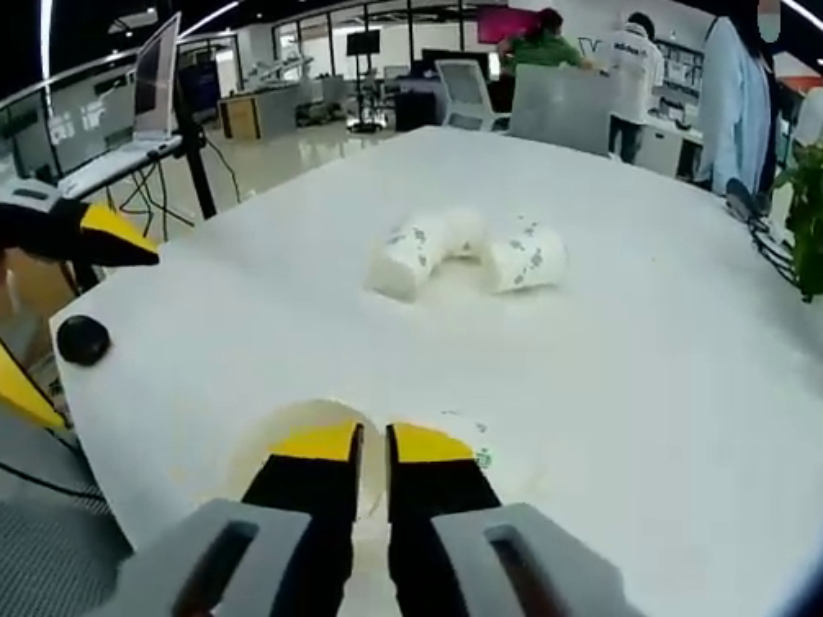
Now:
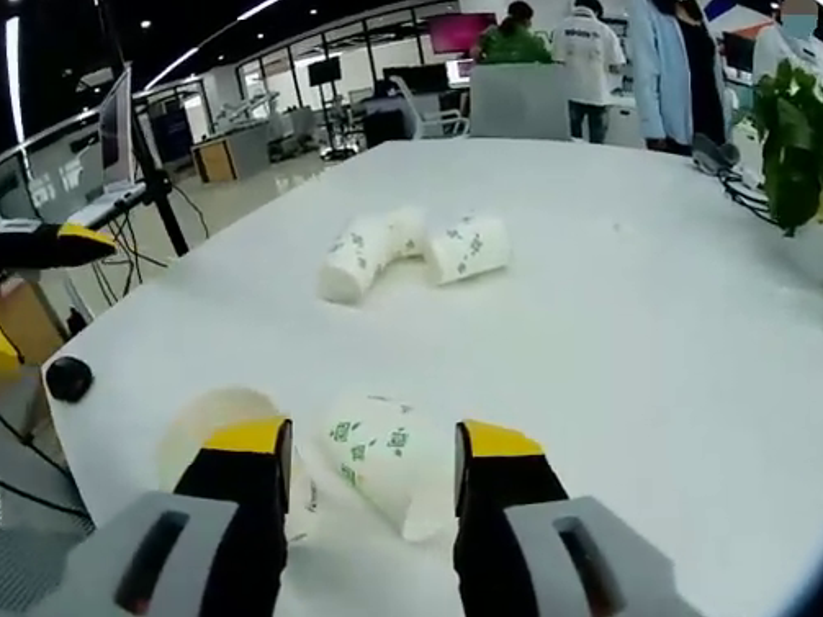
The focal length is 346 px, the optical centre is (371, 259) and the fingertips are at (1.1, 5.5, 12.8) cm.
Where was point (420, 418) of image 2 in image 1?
[496, 438]
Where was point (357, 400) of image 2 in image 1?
[433, 415]
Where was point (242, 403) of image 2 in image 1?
[319, 412]
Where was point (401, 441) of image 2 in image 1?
[485, 462]
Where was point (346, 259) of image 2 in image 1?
[407, 254]
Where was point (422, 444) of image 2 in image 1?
[502, 468]
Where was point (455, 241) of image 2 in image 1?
[517, 252]
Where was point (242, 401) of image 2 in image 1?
[319, 410]
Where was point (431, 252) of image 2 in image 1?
[490, 259]
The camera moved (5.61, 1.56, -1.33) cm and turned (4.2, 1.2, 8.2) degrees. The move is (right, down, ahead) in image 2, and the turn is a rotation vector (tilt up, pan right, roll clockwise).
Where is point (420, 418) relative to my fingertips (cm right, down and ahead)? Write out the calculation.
Match in image 1: (496, 438)
Lens distortion: too large to triangulate
Depth by eye ≈ 17.2 cm
Right of the camera ≈ 2.7 cm
Down from the camera ≈ 8.6 cm
From the fingertips = (right, down, depth) − fingertips = (2.7, 8.6, 17.2) − (1.1, 5.5, 12.8) = (1.6, 3.1, 4.4) cm
Between the fingers? no
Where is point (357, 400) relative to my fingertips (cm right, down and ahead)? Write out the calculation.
Match in image 1: (433, 415)
Lens distortion: too large to triangulate
Depth by eye ≈ 19.7 cm
Right of the camera ≈ -0.8 cm
Down from the camera ≈ 8.5 cm
From the fingertips = (right, down, depth) − fingertips = (-0.8, 8.5, 19.7) − (1.1, 5.5, 12.8) = (-1.9, 3.0, 6.9) cm
Between the fingers? no
